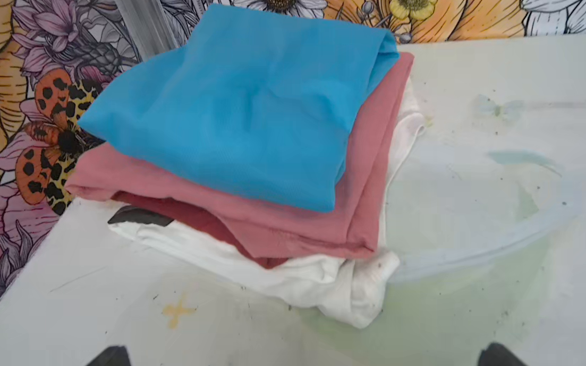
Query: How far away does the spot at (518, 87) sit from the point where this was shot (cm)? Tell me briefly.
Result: From where the picture was taken, the spot at (518, 87) is about 34.4 cm away.
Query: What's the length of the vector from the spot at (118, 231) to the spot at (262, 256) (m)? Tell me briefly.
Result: Going straight from the spot at (118, 231) to the spot at (262, 256) covers 0.146 m.
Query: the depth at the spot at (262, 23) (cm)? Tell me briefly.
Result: From the viewpoint of this photo, the spot at (262, 23) is 31.2 cm away.
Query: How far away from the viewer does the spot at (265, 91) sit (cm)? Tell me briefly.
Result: The spot at (265, 91) appears at a camera distance of 25.3 cm.
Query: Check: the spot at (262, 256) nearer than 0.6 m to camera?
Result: Yes.
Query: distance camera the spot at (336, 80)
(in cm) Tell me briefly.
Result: The distance from the camera to the spot at (336, 80) is 25.9 cm.
